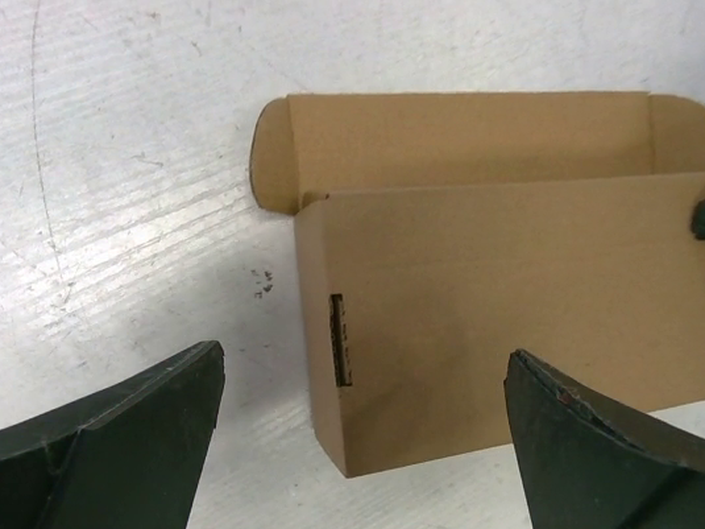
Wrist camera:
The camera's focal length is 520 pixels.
TCP approach distance the creased brown paper box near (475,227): 5 cm.
lateral correction for the creased brown paper box: Right.
